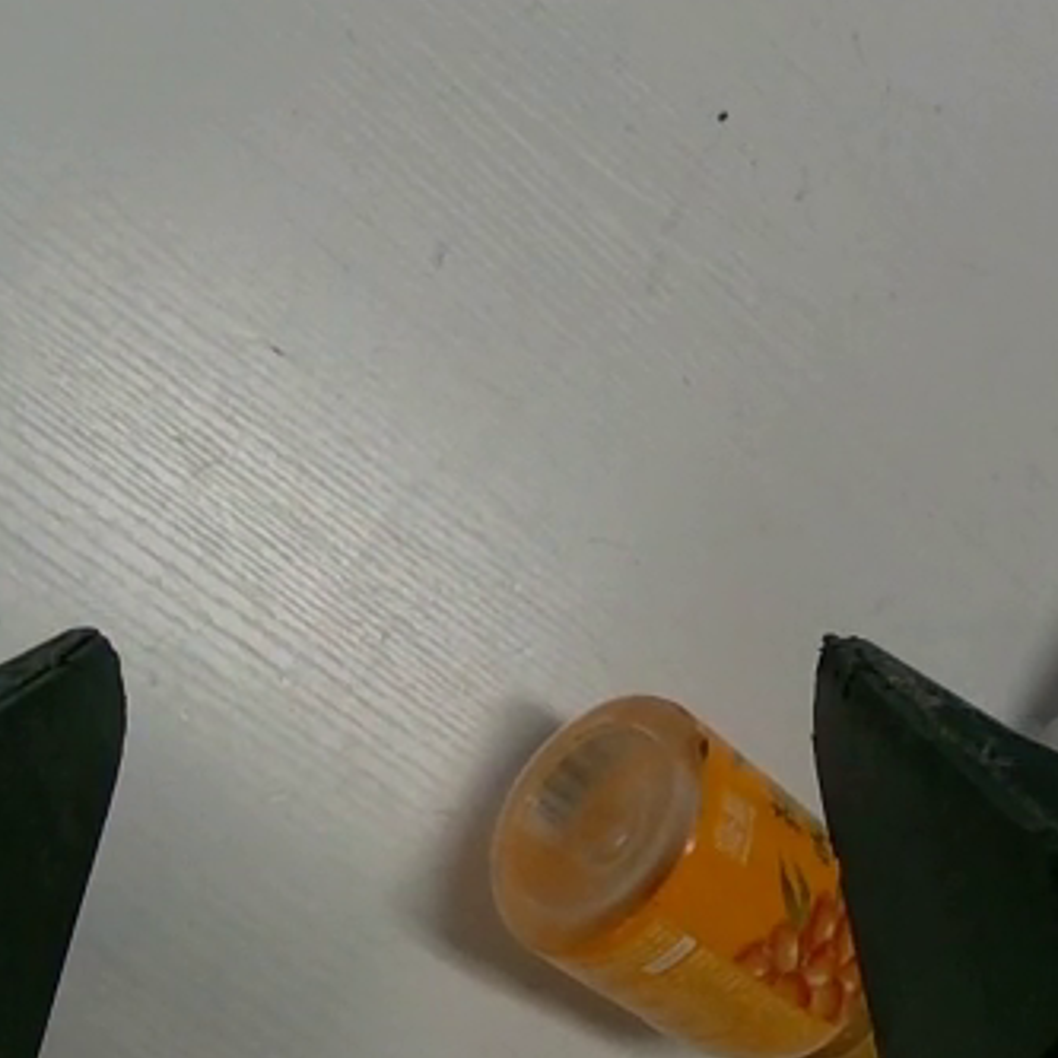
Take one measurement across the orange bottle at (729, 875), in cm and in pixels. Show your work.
True size ≈ 5.7 cm
Endpoints: (637, 1015), (783, 796)
Size in the image = sqrt((783 - 637)^2 + (1015 - 796)^2) = 263 px
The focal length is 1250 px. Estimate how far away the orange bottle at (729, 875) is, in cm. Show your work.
Depth = focal length * true size / size in the image = 1250 * 5.7 / 263 = 27.1 cm
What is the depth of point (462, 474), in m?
0.32
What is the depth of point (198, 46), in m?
0.31
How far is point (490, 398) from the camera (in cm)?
32.8
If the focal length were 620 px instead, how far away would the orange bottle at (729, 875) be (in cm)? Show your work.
Depth = focal length * true size / size in the image = 620 * 5.7 / 263 = 13.4 cm
